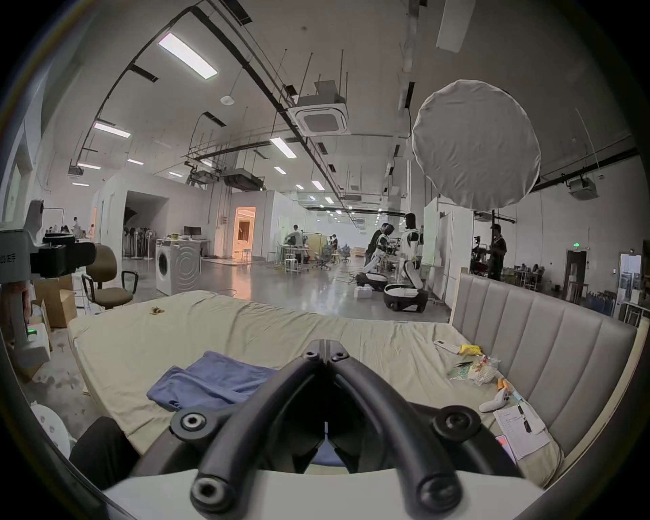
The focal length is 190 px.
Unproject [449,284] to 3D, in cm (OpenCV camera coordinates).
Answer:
(223.3, 43.1, 297.3)

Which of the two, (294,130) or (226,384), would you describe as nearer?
(226,384)

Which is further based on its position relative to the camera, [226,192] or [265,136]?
[226,192]

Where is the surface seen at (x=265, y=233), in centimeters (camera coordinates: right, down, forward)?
(-240.6, -109.1, 744.4)

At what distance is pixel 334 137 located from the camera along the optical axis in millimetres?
6464

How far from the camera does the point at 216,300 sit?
1.218 m

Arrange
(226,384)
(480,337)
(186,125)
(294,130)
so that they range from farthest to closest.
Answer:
(186,125)
(294,130)
(480,337)
(226,384)

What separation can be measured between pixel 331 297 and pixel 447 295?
7.111 feet

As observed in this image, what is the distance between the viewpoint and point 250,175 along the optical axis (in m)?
6.781

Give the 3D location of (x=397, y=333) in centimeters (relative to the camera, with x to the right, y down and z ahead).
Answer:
(39.5, 40.2, 96.1)

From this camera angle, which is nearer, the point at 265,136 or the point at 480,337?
the point at 480,337

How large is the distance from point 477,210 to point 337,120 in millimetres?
3099

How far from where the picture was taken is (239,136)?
6254mm

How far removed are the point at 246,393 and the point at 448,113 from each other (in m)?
1.556

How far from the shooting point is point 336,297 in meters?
3.595

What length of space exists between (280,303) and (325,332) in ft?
7.014

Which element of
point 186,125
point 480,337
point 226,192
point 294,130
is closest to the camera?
point 480,337

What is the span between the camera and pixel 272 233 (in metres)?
7.422

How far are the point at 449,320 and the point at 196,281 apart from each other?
3974mm

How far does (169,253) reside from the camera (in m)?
2.129

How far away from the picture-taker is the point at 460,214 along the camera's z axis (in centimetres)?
261.6

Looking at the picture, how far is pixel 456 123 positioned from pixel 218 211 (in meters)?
8.555

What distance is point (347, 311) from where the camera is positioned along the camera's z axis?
2804 mm
